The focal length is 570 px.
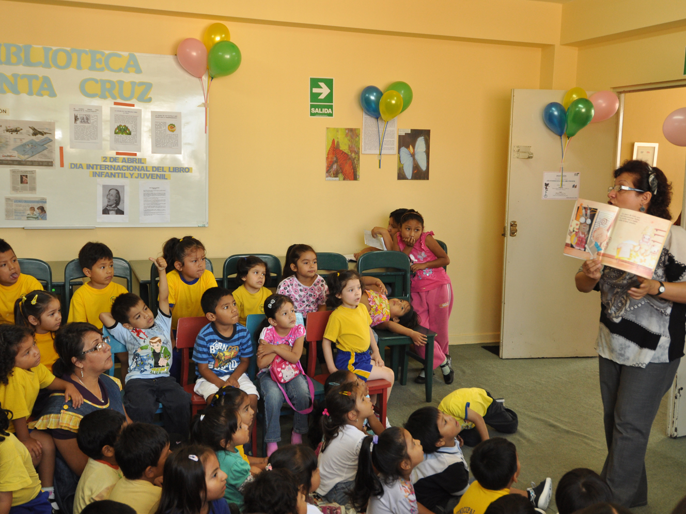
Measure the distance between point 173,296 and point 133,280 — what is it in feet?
2.60

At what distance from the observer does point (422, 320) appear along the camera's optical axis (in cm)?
439

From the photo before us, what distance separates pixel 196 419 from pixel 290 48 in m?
3.11

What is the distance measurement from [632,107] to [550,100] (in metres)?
1.77

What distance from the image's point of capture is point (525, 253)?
4.76 m

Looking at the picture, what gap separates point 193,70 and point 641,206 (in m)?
3.17

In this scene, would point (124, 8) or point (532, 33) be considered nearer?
point (124, 8)

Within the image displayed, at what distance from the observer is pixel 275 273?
13.6 ft

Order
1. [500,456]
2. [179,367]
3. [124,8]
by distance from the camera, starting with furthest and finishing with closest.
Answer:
1. [124,8]
2. [179,367]
3. [500,456]

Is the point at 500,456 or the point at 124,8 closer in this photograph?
the point at 500,456

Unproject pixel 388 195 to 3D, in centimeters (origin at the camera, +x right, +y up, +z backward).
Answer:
(38, 52, -482)

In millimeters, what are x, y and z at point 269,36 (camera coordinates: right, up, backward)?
(-564, 1691, -4370)

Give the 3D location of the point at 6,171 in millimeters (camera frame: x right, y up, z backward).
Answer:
(-2336, 597, -3929)

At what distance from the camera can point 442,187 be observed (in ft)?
16.3

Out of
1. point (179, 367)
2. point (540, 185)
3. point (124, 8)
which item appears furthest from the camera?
point (540, 185)

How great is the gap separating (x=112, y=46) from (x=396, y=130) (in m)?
2.26

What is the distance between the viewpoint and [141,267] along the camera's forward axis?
13.1ft

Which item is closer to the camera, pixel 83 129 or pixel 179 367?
pixel 179 367

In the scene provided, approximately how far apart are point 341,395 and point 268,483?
823mm

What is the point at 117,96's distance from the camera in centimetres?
409

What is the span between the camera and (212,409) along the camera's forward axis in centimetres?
229

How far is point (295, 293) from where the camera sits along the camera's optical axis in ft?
11.8

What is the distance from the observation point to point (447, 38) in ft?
15.7
